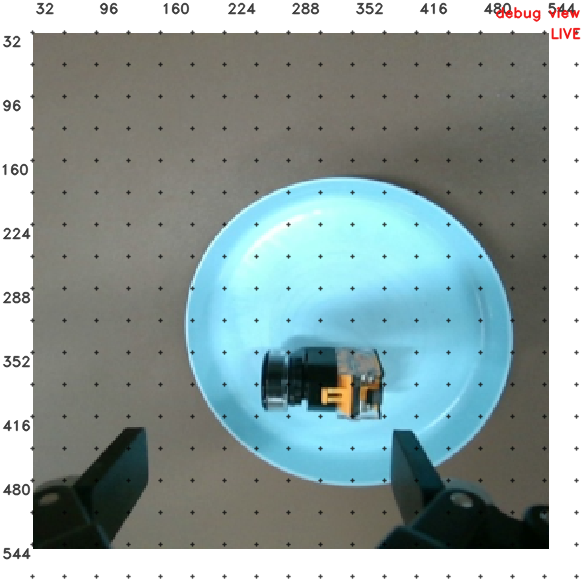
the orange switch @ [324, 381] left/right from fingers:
26 mm right
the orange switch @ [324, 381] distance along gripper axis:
62 mm
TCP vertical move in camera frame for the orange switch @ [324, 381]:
up
